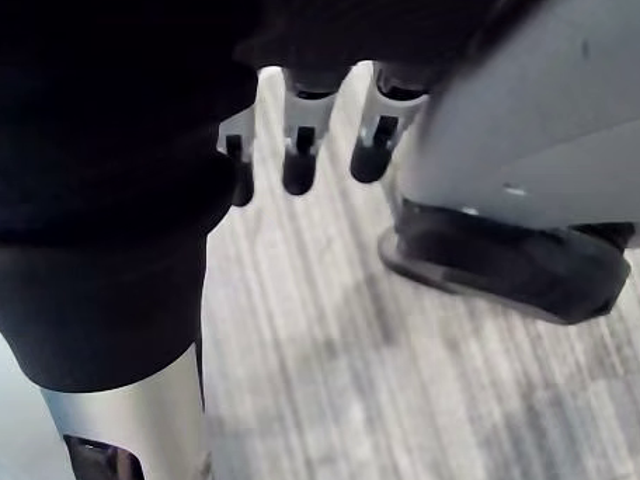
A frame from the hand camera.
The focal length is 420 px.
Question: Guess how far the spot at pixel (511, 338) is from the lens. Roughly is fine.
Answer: 48 centimetres

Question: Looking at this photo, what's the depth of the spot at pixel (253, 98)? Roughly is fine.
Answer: 6 centimetres

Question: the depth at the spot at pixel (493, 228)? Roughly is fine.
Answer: 20 centimetres

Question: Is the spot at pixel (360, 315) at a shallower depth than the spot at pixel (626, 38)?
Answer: No

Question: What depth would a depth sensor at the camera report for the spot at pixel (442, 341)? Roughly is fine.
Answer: 50 centimetres

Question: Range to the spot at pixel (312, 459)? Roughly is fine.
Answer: 53 centimetres

